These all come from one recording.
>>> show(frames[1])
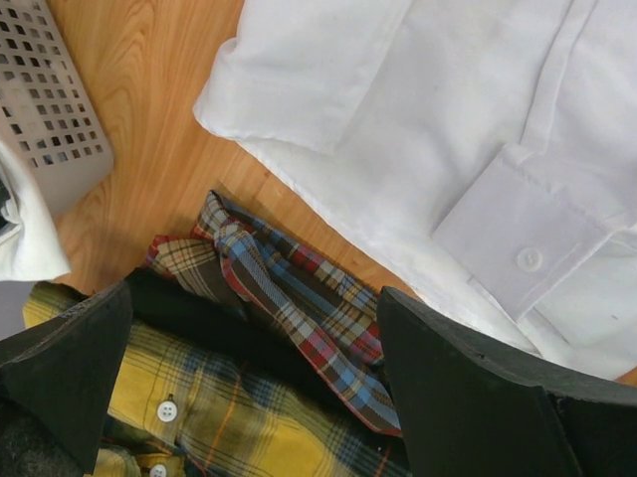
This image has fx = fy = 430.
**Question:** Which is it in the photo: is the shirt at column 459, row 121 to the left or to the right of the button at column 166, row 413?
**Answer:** Right

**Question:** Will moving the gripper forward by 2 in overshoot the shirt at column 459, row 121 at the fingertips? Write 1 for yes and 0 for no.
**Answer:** 0

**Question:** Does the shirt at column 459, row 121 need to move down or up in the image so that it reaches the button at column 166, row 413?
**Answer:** Down

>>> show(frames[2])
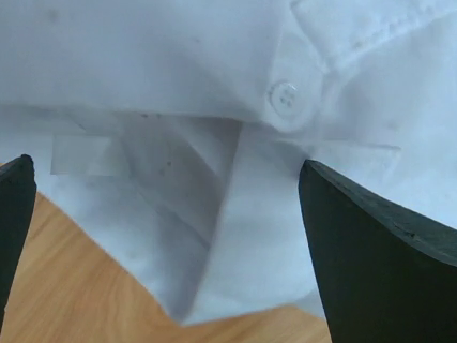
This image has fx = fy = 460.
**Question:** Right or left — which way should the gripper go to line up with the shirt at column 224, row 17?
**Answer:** Right

